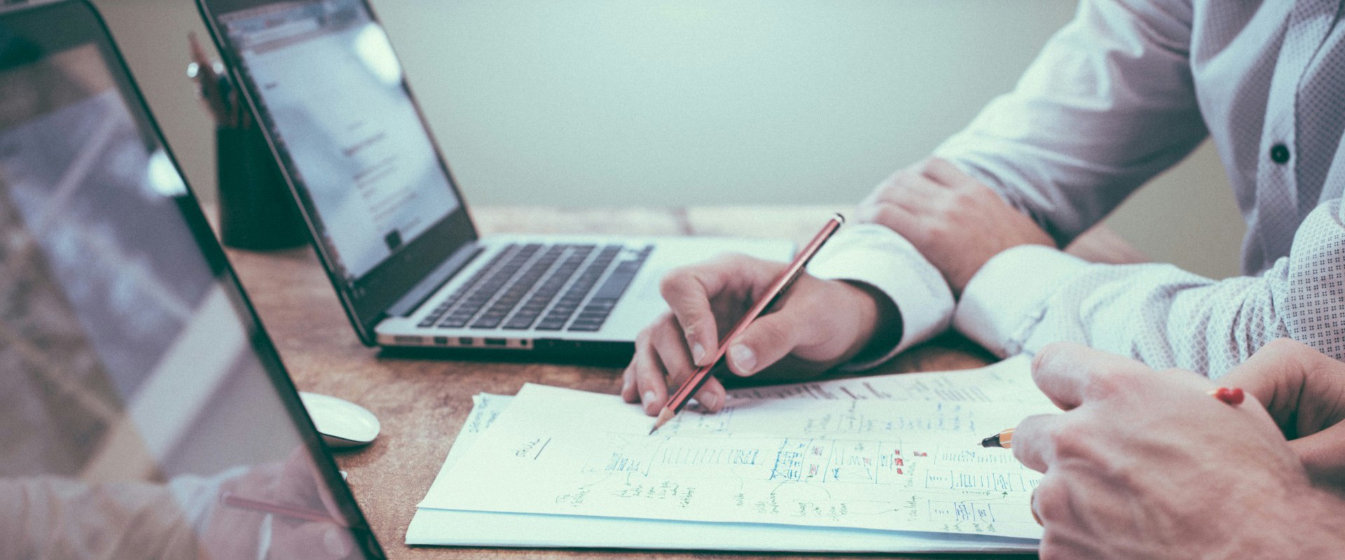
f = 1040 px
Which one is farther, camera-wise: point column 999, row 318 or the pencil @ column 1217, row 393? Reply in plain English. Point column 999, row 318 is the more distant one.
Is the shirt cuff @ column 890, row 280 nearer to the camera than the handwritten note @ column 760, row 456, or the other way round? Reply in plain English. The handwritten note.
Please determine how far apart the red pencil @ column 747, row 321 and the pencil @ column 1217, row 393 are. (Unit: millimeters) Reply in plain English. About 222 mm.
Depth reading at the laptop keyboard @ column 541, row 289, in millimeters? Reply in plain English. Its depth is about 665 mm.
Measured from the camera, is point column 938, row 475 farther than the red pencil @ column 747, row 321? no
